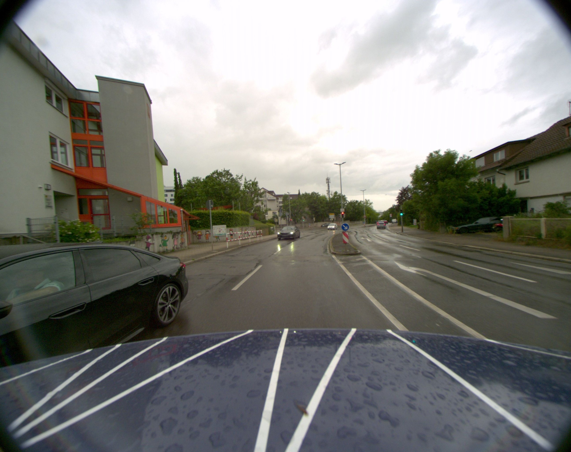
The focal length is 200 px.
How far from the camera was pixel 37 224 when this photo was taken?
1019cm

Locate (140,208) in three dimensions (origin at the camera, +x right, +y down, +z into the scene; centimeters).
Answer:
(-1054, -139, 1447)

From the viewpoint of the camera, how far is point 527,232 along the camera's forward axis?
11.3m

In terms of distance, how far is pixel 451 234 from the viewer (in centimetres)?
1816

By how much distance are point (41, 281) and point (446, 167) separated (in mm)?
25015

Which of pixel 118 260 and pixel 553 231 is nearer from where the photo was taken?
pixel 118 260

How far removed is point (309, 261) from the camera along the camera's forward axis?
894 centimetres

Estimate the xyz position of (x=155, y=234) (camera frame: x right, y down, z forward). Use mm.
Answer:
(-8449, 419, 12959)

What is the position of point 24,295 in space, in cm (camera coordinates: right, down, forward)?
(-258, 66, 197)

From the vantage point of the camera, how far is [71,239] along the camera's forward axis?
733 centimetres

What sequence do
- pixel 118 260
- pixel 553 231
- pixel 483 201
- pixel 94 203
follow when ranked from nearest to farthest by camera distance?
pixel 118 260
pixel 553 231
pixel 94 203
pixel 483 201

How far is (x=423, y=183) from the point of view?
2079 centimetres

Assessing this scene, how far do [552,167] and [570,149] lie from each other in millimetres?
1622

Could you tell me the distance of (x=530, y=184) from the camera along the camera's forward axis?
17309mm

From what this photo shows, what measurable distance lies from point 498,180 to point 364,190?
35469mm

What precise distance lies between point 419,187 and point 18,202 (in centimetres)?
2952

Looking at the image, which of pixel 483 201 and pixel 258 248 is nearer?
pixel 258 248

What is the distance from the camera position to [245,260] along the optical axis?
9924 millimetres

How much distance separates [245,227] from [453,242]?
18.6 m

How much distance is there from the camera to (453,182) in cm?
1803

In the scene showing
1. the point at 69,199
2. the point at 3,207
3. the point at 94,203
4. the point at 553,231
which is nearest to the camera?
the point at 3,207

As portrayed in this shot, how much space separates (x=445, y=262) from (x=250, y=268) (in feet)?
24.9
